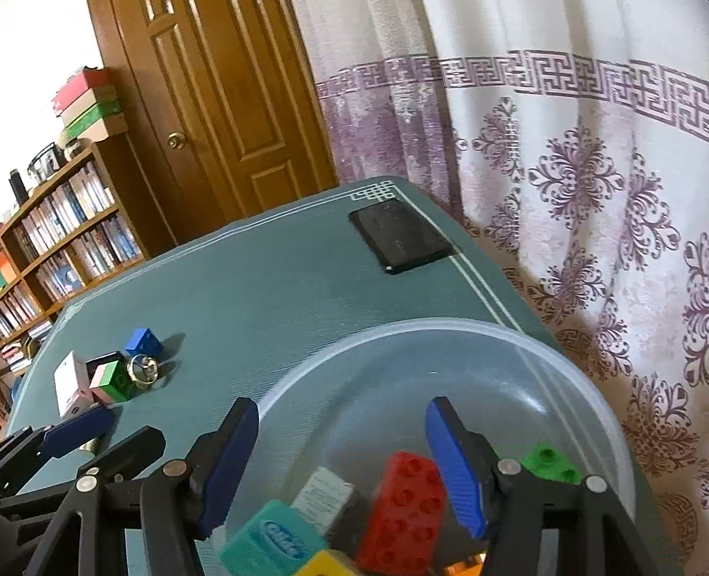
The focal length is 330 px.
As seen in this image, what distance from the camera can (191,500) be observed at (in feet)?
0.197

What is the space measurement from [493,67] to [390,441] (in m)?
0.516

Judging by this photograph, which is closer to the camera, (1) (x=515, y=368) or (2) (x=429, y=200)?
(1) (x=515, y=368)

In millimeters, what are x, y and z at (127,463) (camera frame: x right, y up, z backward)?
(-107, -80, -109)

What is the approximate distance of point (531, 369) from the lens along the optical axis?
0.173m

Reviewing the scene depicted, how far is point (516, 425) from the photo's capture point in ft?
0.554

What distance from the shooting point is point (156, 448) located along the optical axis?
0.431 feet

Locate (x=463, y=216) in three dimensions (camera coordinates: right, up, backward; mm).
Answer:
(195, 131, -552)

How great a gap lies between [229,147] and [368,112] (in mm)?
852

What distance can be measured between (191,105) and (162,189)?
378 mm

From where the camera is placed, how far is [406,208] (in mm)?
422

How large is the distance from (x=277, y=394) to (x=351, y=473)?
6.8cm

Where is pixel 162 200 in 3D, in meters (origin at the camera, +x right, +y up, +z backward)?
(-0.813, 0.396, -1.191)

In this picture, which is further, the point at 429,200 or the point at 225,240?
the point at 225,240

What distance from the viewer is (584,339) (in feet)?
1.372

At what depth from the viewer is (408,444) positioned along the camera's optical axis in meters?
0.181

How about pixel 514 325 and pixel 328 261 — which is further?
pixel 328 261

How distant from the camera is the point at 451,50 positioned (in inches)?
14.82

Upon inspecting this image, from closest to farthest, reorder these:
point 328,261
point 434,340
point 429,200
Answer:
point 434,340 < point 328,261 < point 429,200

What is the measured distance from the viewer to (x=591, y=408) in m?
0.134

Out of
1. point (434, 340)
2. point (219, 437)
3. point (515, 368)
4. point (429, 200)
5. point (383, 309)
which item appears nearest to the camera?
point (219, 437)

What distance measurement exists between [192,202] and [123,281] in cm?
82.5

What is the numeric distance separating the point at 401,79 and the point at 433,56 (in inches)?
2.62
